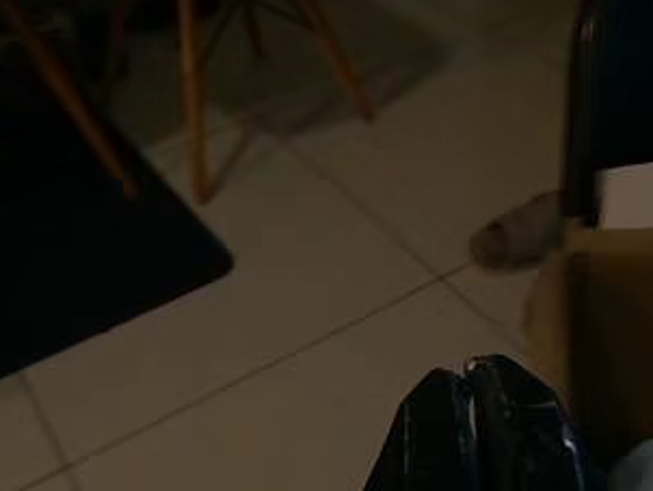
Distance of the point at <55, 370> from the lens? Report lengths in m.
Looks like 1.132m.
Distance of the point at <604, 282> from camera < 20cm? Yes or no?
No.
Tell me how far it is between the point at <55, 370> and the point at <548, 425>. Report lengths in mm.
I get 1120mm.
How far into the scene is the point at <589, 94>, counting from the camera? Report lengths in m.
0.465m or so.
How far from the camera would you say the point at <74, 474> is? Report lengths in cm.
It's roughly 101.1cm from the lens.
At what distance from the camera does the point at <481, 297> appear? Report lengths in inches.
It's 45.0in away.
